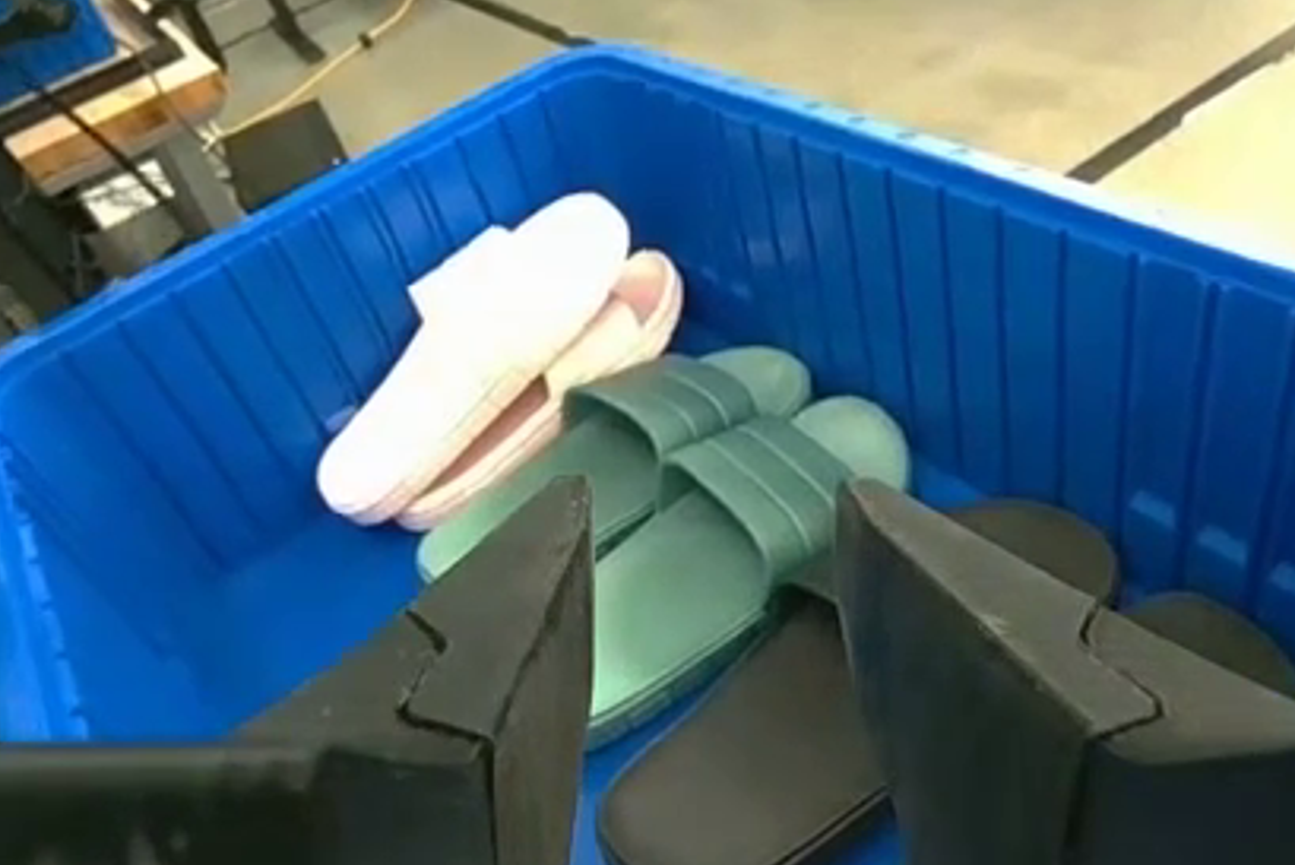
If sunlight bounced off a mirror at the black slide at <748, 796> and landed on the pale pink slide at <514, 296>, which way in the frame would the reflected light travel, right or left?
left
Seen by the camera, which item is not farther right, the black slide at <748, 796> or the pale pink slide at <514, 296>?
the pale pink slide
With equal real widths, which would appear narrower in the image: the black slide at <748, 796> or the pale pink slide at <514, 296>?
the pale pink slide
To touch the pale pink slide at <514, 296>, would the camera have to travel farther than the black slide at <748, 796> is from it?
yes
